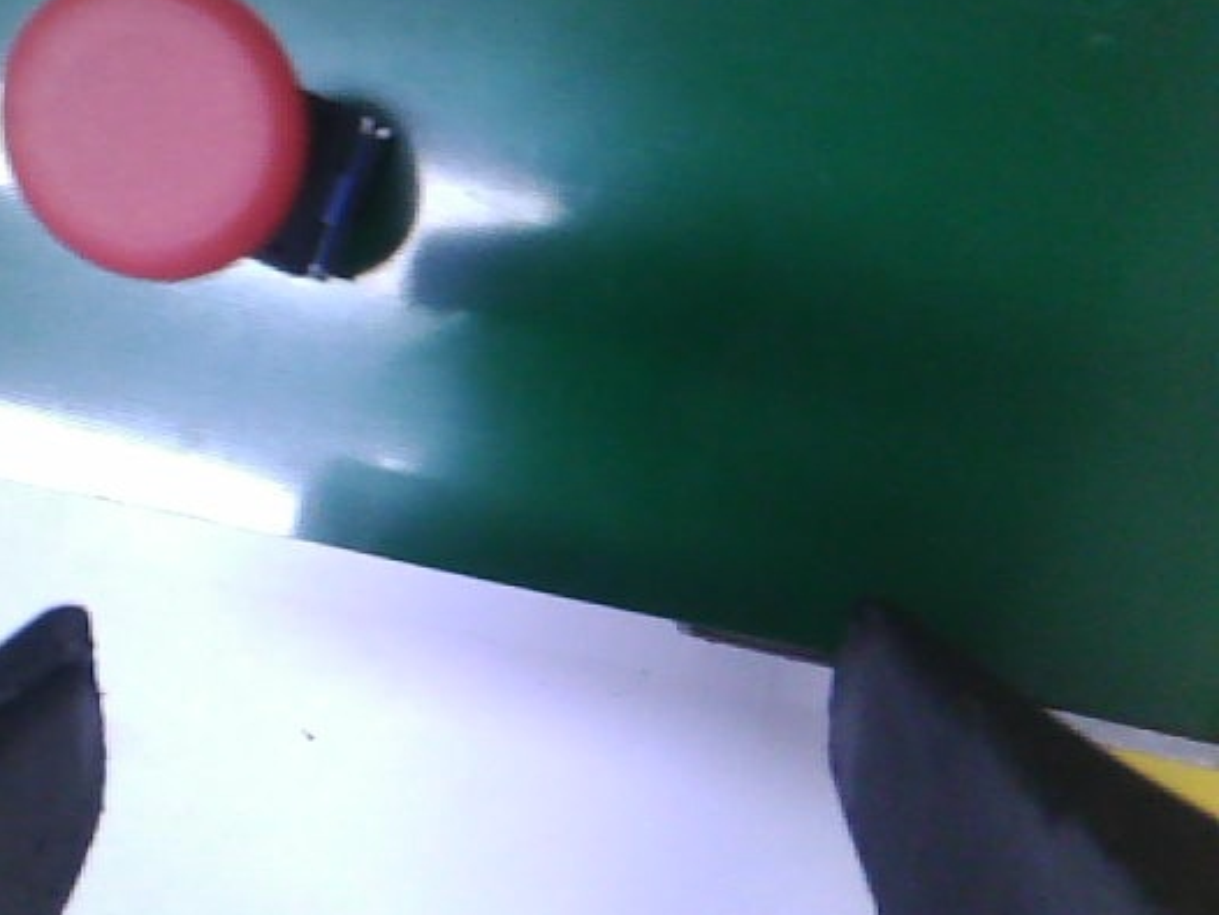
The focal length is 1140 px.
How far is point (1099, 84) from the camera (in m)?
0.207
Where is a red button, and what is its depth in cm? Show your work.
Location: (156, 112)
Edge pixels: (17, 174), (290, 69)
Size in pixels = sqrt((290 - 17)^2 + (174 - 69)^2) = 292 px
True size ≈ 3.6 cm
Depth = focal length * true size / size in pixels = 1140 * 3.6 / 292 = 14.1 cm
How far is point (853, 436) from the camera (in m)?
0.215
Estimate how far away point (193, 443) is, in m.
0.219
